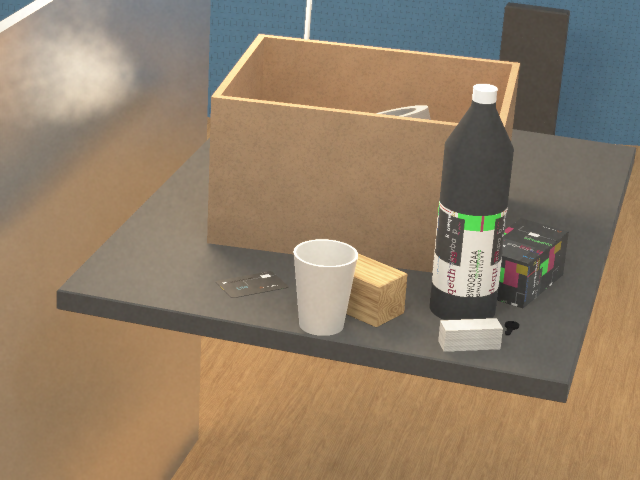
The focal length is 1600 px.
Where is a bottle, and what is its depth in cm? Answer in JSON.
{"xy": [472, 212], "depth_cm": 203.0}
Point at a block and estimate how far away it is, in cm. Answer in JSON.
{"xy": [470, 334], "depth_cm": 202.2}
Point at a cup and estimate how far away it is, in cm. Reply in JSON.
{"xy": [323, 284], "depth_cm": 200.5}
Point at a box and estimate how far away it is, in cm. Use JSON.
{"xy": [530, 261], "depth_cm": 212.4}
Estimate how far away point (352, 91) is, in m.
2.46
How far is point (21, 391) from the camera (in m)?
2.30
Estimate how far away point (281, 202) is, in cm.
223.3
